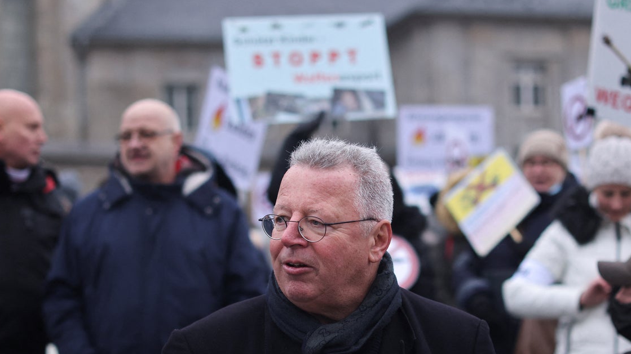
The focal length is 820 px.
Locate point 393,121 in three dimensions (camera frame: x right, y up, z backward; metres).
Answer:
(2.89, 2.05, -30.27)

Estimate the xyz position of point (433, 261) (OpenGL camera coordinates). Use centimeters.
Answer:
(82, -59, -569)

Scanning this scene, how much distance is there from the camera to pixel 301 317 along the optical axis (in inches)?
89.4

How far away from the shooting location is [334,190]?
2.24 m

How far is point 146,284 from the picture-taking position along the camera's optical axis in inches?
146

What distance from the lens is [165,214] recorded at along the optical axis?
12.8 ft

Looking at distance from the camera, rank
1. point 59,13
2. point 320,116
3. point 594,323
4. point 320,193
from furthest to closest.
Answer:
point 59,13
point 320,116
point 594,323
point 320,193

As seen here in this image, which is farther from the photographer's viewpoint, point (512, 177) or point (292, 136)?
point (512, 177)

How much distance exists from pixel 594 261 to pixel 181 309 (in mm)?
1939

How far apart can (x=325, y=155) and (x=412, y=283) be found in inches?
93.1

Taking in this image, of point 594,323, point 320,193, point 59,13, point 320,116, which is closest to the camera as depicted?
point 320,193

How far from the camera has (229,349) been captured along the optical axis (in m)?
2.27

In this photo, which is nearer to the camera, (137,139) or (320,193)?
(320,193)

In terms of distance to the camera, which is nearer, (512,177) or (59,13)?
(512,177)

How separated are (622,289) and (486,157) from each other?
4.72m

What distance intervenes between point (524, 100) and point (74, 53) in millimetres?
15590

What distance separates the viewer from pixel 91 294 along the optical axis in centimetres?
378

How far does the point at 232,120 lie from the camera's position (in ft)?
21.4

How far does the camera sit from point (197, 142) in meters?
7.29

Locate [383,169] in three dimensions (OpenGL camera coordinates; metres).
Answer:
(0.20, 0.02, -2.38)

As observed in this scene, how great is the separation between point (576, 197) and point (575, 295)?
526mm

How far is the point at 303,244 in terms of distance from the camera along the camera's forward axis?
223 centimetres

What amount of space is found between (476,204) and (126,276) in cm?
237
